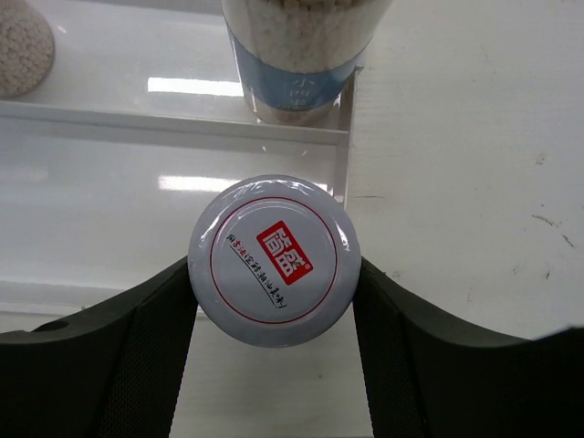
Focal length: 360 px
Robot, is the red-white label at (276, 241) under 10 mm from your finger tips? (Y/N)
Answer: N.
